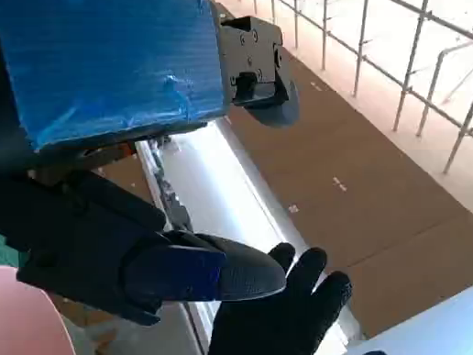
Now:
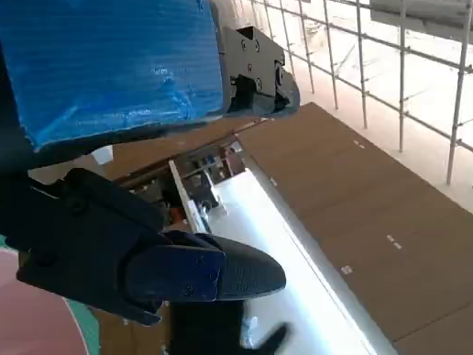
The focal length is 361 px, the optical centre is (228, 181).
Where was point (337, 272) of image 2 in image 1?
[285, 211]
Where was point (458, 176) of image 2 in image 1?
[405, 123]
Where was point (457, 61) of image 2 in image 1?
[419, 6]
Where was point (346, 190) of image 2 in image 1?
[299, 132]
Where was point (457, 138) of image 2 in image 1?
[409, 85]
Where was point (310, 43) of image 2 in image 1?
out of view
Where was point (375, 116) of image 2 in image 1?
[333, 58]
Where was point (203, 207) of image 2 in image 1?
[154, 143]
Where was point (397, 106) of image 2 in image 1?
[356, 49]
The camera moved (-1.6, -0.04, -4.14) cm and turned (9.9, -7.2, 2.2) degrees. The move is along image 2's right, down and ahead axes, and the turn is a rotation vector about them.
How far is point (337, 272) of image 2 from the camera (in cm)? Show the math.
Match in image 1: (285, 211)
Lens distortion: small
With the camera's turn undone = (285, 211) rotated by (-9.9, 7.2, -2.2) degrees = (338, 274)
Parallax in y = 274 - 272 = 2 px, too small to triangulate
Depth by eye: about 218.1 cm
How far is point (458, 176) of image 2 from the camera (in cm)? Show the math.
Match in image 1: (405, 123)
Lens distortion: small
With the camera's turn undone = (405, 123) rotated by (-9.9, 7.2, -2.2) degrees = (461, 176)
Parallax in x = 461 - 458 = 3 px, too small to triangulate
Depth by eye: about 282.3 cm
